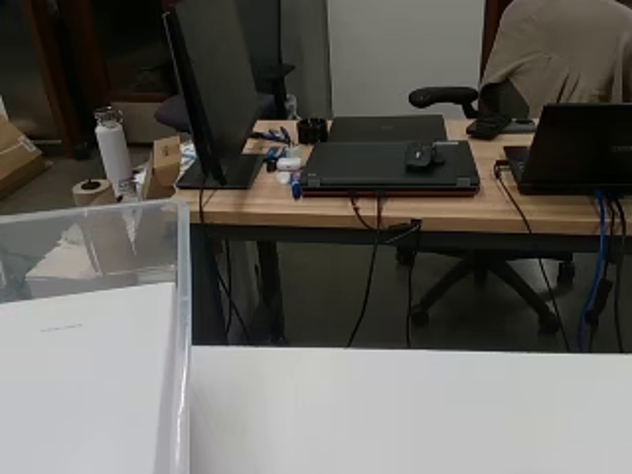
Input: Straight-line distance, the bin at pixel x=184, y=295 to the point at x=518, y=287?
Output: Straight line: 177cm.
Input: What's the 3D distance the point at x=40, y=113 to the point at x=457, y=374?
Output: Just about 352cm.
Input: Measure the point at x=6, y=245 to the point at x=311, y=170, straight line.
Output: Around 77cm.
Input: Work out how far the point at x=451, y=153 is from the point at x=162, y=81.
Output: It's about 259cm.
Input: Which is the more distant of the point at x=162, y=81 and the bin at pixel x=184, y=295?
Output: It's the point at x=162, y=81.
